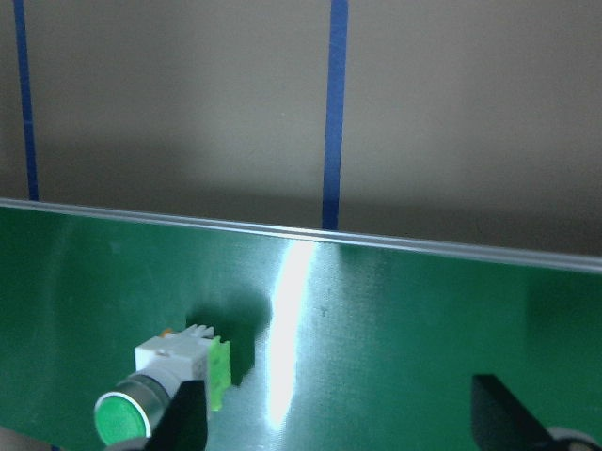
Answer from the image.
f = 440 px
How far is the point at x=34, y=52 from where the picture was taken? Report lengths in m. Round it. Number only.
0.32
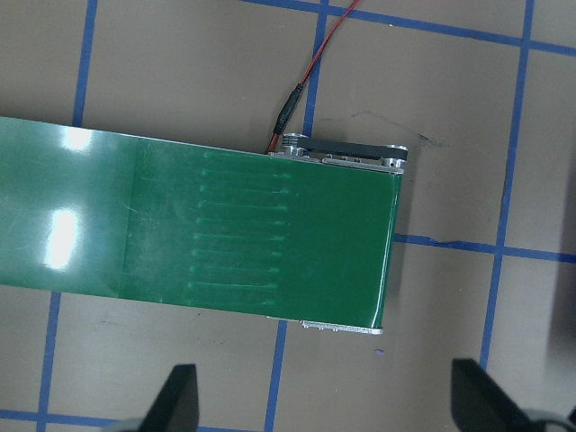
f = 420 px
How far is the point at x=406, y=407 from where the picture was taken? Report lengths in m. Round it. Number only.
0.48
